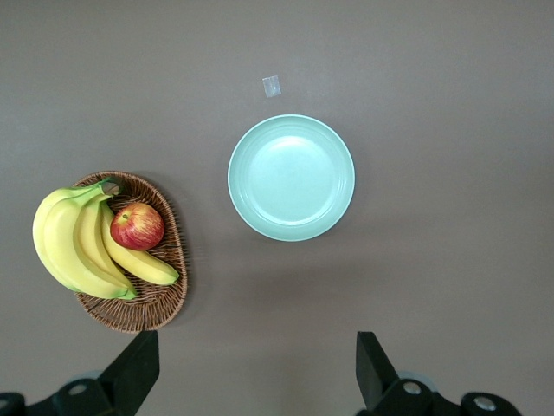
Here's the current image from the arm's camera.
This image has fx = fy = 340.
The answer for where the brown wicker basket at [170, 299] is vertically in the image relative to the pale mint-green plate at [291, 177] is down.
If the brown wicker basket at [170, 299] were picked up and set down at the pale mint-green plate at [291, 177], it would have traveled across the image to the right.
